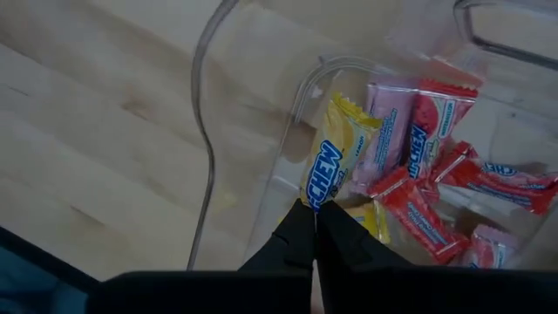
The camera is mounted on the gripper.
Distance from camera to the yellow candy at column 330, row 164: does it exceed 20 cm?
Options: Yes | No
No
What's the additional depth of the surface at column 200, row 242 compared with the surface at column 469, row 256?
Options: 5.1 cm | 7.2 cm
5.1 cm
At what distance from the camera does the surface at column 377, row 195 appear?
Options: 3.7 cm | 7.5 cm | 15.2 cm
15.2 cm
Please give distance of the yellow candy at column 330, row 164 from the surface at column 486, row 38.
Options: 10.7 cm | 16.0 cm
10.7 cm
Distance of the surface at column 400, row 249 from the lens?
Options: 26.2 cm | 11.1 cm | 17.0 cm
17.0 cm
